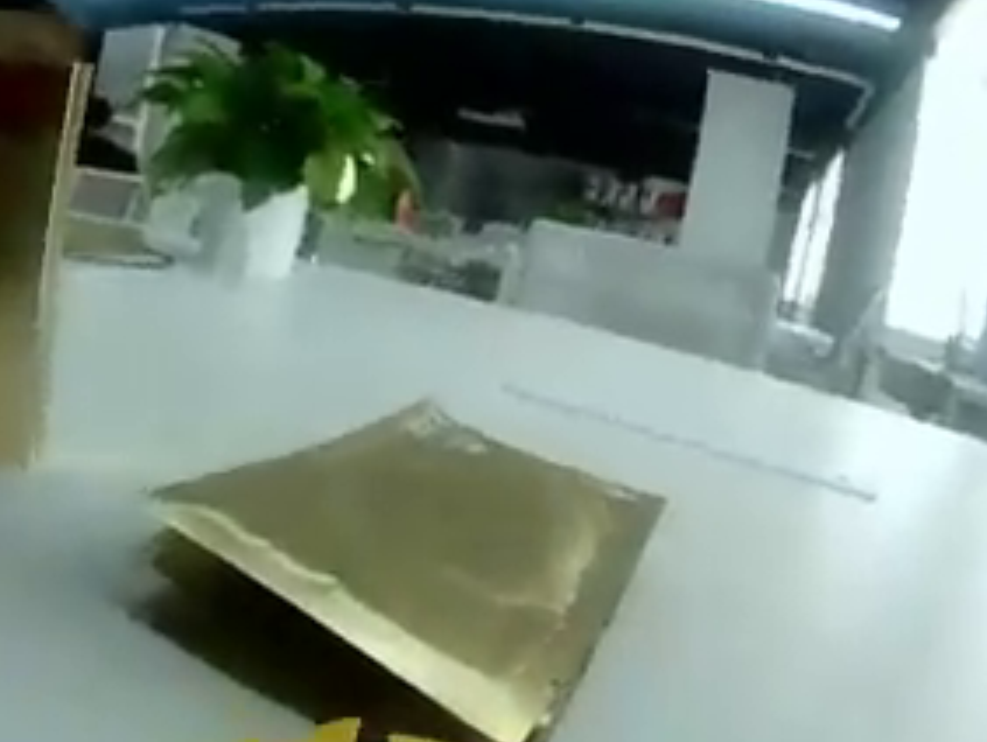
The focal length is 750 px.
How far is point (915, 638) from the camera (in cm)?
23.7
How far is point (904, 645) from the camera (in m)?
0.231
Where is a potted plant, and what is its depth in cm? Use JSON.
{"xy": [274, 134], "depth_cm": 87.7}
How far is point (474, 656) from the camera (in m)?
0.167
